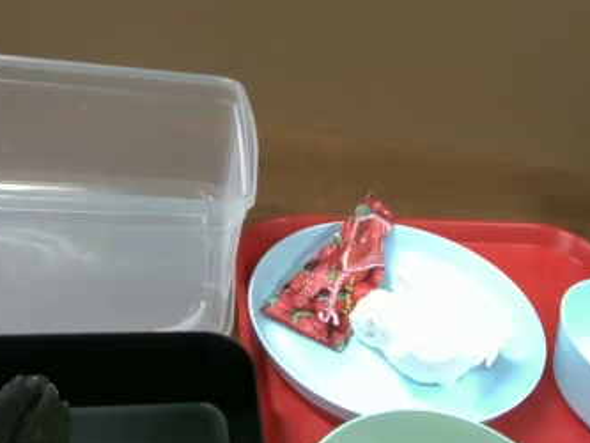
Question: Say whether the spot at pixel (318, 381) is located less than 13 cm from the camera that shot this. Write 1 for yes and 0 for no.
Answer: 0

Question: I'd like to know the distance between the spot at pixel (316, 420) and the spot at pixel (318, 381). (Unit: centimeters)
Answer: about 2.4 cm

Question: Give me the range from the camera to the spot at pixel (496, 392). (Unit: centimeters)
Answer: about 32.4 cm

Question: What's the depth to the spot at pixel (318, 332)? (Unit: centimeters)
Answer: about 34.4 cm

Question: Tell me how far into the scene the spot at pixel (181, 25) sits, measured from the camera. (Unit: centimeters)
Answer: about 54.8 cm

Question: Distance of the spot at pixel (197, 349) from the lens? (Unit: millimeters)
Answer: about 290 mm

